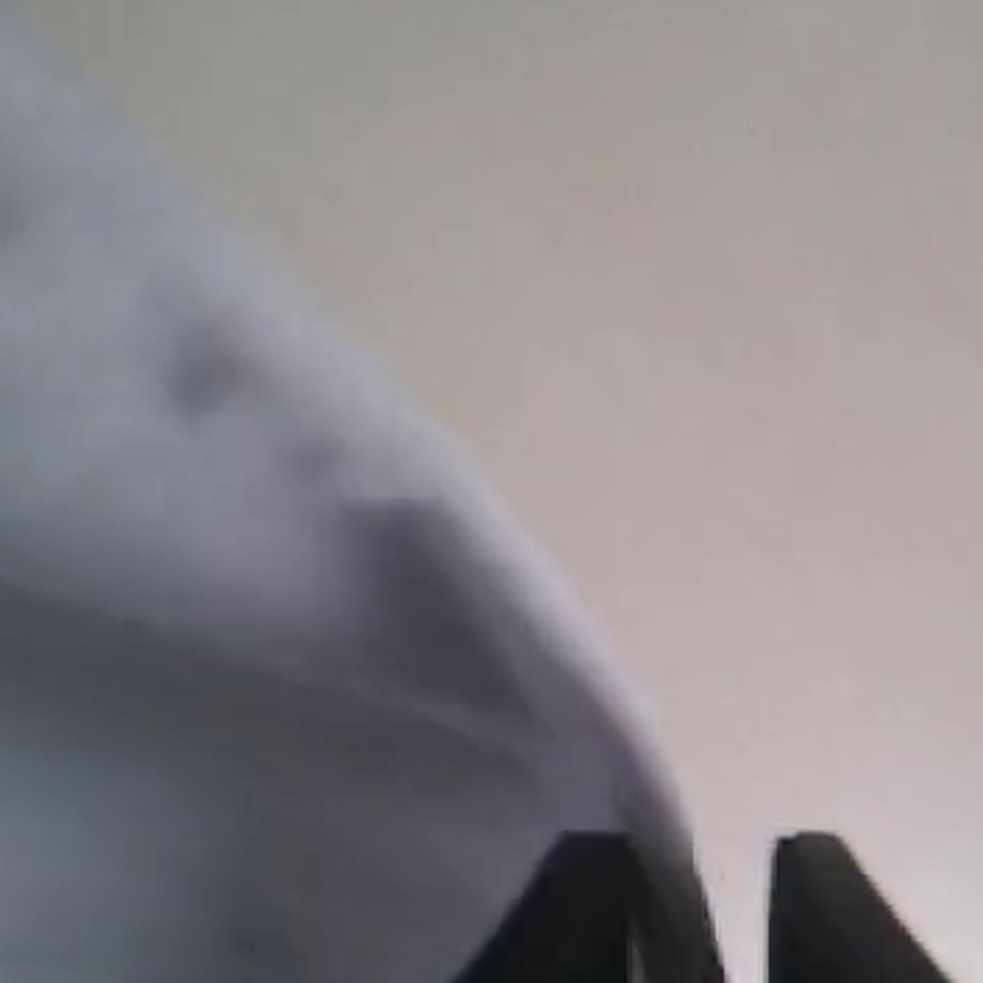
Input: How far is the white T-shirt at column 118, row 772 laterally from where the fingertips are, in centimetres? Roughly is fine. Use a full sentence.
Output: The lateral move that lines the hand up with the white T-shirt at column 118, row 772 is 7 centimetres to the left.
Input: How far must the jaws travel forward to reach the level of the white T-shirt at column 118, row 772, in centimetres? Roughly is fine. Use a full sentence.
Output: Moving straight along its axis, the tool tip reaches the level of the white T-shirt at column 118, row 772 after 4 centimetres.
